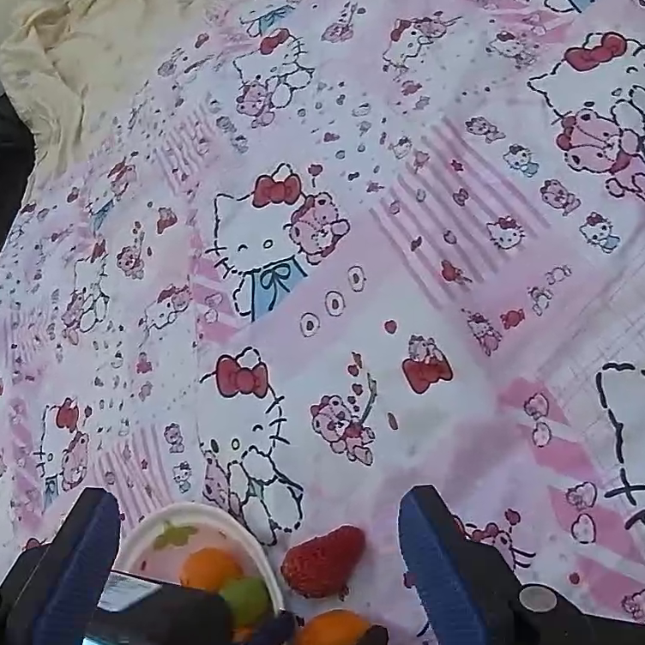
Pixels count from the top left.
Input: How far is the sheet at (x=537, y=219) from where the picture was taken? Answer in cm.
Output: 24.2 cm
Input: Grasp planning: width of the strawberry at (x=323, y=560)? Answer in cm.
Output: 4.6 cm
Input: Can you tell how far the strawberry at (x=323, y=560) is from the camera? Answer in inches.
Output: 10.6 in
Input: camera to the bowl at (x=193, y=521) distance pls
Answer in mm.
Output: 366 mm
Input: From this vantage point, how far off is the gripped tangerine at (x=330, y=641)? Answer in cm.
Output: 23.7 cm
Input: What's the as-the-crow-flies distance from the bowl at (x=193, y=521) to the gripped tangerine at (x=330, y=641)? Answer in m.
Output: 0.156 m
